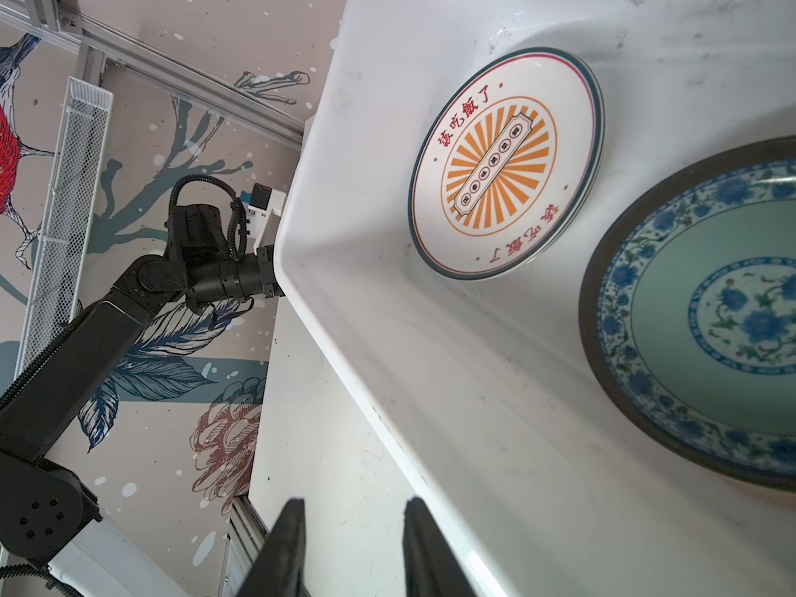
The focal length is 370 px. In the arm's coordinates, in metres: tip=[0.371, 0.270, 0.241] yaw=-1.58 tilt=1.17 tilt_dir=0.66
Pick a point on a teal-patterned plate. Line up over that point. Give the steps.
Teal-patterned plate: at (730, 289)
Going straight down, the gripper lands at: (665, 473)
Offset right in the picture ≈ 0.053 m
Offset up in the picture ≈ 0.084 m
Picture right, in the arm's axes = (cos(yaw), sin(yaw)) = (cos(-1.58), sin(-1.58)) = (-0.009, -1.000)
Picture up, in the arm's axes = (-sin(yaw), cos(yaw)) = (1.000, -0.009)
Move = offset right × picture right + offset up × picture up = 0.053 × (-0.009, -1.000) + 0.084 × (1.000, -0.009) = (0.084, -0.054) m
Target = tip + move = (0.371, 0.270) + (0.084, -0.054) = (0.455, 0.216) m
Distance to move = √(0.084² + (-0.054)²) = 0.100 m
Already lined up (within 0.02 m)? 0.100 ≥ 0.02, so no
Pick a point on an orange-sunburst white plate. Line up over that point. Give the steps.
Orange-sunburst white plate: at (513, 144)
Going straight down, the gripper lands at: (665, 473)
Offset right in the picture ≈ -0.039 m
Offset up in the picture ≈ 0.236 m
Picture right, in the arm's axes = (cos(yaw), sin(yaw)) = (cos(-1.58), sin(-1.58)) = (-0.009, -1.000)
Picture up, in the arm's axes = (-sin(yaw), cos(yaw)) = (1.000, -0.009)
Move = offset right × picture right + offset up × picture up = -0.039 × (-0.009, -1.000) + 0.236 × (1.000, -0.009) = (0.236, 0.037) m
Target = tip + move = (0.371, 0.270) + (0.236, 0.037) = (0.607, 0.307) m
Distance to move = √(0.236² + 0.037²) = 0.239 m
Already lined up (within 0.02 m)? 0.239 ≥ 0.02, so no
